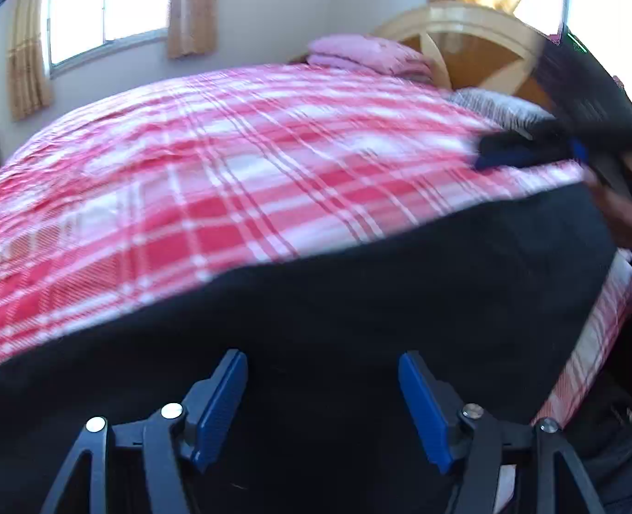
Query: From where the camera stands, is pixel [347, 75] or the striped pillow located at [491, 102] closer?
Result: striped pillow located at [491, 102]
Query: From where this photo was taken, how far away is the red-and-white plaid bed cover located at [219, 165] (cm)? Leave out the unit.
Result: 27.6
Query: how far away is the folded pink blanket located at [367, 54] from the camera in this shot
(in cm) Leave out the unit.
Result: 102.9
Query: What's the distance from my viewpoint to pixel [343, 197] (cm)? Leave out the unit.
Result: 24.1
Query: Compute the depth of pixel [137, 168] in camera coordinates. (in cm) Leave out the unit.
Result: 27.0
Query: If I drew a straight line from pixel [137, 168] to the red-and-white plaid bed cover located at [219, 165], how long would it be (cm)? Leave out the unit.
Result: 10.6
Query: Pixel [186, 133] is further than pixel [273, 481] by how much (cm)? Leave out the unit.
Result: 26.9
Query: How much distance separates the camera from pixel [427, 99] (cm)? Leave out the unit.
Result: 73.7
